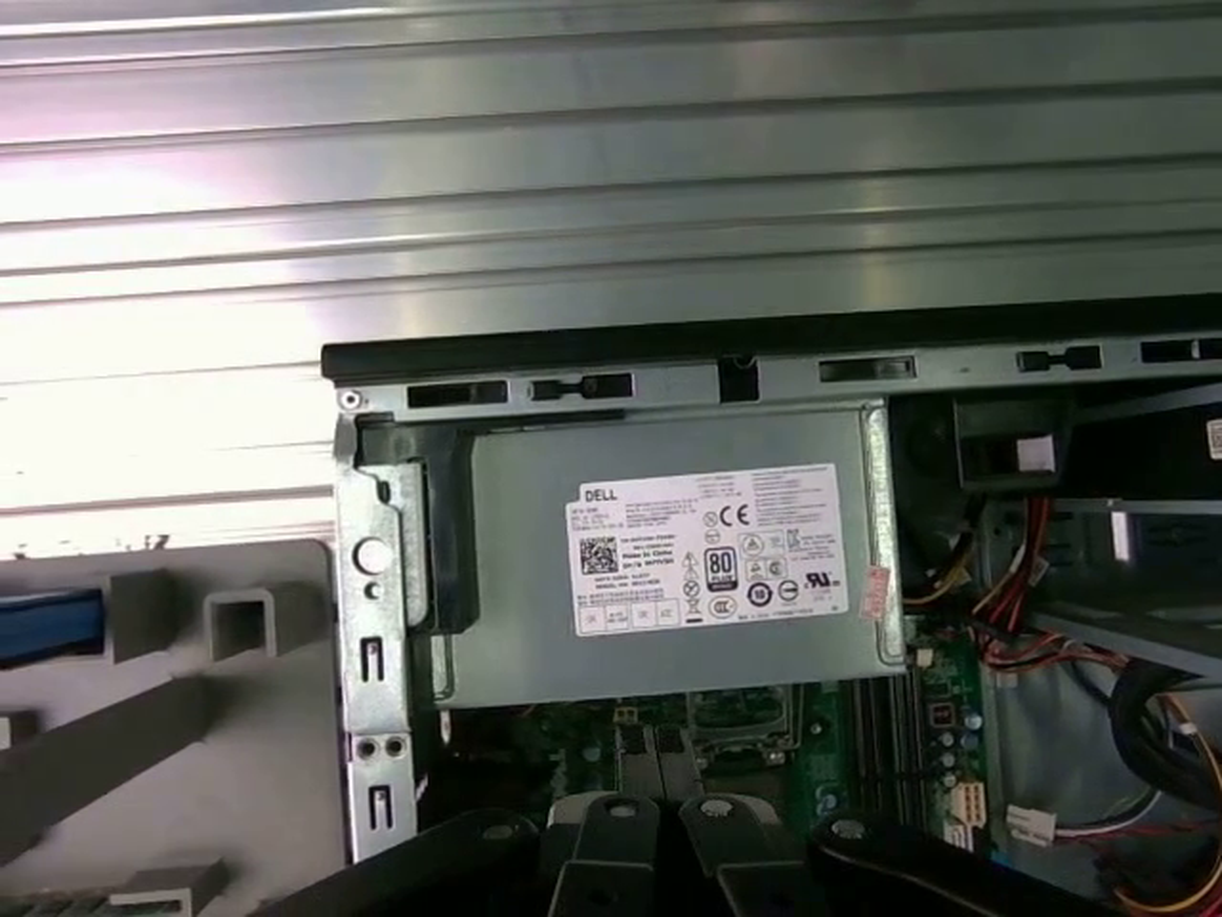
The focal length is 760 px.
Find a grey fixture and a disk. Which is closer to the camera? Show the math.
Grey fixture: at (268, 765), depth ≈ 35.7 cm
Disk: at (41, 627), depth ≈ 28.6 cm
Comparison: 28.6 < 35.7
Closer: disk
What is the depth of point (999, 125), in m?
0.386
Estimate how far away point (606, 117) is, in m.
0.381
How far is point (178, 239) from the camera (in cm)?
37.3
